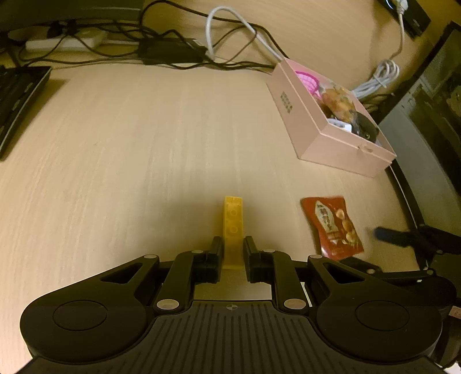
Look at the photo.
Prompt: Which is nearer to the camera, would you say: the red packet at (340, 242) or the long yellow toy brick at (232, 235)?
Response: long yellow toy brick

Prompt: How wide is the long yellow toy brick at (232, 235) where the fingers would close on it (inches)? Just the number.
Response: 0.6

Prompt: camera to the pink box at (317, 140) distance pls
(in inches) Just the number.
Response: 10.0

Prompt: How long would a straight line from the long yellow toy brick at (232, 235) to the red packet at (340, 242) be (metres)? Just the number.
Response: 0.128

